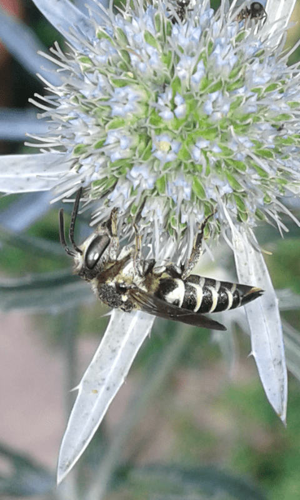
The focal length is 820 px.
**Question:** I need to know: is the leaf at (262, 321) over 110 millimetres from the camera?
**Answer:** Nope.

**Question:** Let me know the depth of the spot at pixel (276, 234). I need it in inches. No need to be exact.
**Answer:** About 2 inches.

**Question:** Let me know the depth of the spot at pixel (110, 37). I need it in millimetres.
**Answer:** About 45 millimetres.

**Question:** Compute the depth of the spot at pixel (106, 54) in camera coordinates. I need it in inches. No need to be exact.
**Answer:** About 2 inches.

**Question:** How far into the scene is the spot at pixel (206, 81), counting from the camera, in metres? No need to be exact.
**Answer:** About 0.04 metres.

